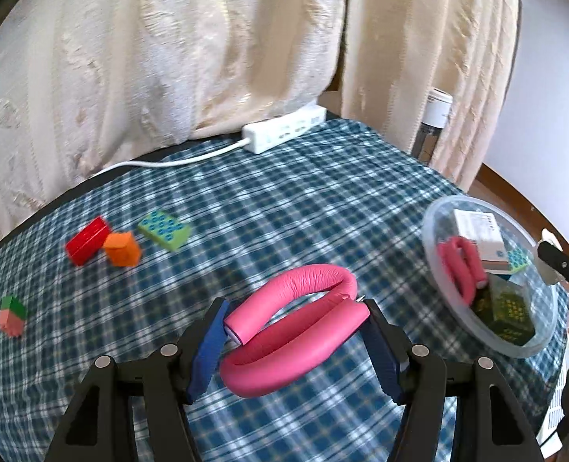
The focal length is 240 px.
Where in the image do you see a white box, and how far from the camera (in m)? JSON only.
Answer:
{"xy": [479, 232], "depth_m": 0.217}

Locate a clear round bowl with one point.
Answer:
[435,262]

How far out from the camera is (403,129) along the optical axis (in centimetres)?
49.8

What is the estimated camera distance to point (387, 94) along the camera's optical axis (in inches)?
18.21

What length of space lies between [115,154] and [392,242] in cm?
45.1

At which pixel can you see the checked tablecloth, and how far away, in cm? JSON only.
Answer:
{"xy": [293, 207], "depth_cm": 28.0}

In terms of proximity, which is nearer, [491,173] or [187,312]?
[187,312]

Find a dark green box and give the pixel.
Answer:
(508, 313)

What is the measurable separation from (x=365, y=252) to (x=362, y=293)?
0.048m

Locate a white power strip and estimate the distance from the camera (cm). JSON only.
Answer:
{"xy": [285, 131], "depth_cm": 38.5}

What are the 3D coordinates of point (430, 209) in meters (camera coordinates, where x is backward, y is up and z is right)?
(-0.238, 0.025, 0.164)

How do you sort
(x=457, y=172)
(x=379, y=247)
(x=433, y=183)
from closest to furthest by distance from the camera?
(x=379, y=247) → (x=433, y=183) → (x=457, y=172)

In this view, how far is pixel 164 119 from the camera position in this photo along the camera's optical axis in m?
0.308

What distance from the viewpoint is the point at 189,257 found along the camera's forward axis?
22.6 centimetres

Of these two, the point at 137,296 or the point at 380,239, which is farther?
the point at 380,239

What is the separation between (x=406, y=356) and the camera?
67 mm

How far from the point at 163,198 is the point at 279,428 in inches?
11.38

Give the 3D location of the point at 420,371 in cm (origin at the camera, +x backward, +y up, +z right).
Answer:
(-5.9, -4.5, 4.4)

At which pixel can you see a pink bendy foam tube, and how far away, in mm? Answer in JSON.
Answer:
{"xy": [293, 329], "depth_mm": 100}

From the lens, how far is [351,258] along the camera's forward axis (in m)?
0.228

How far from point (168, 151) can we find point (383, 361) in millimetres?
420

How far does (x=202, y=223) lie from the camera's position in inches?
10.25

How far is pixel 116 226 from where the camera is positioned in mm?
255
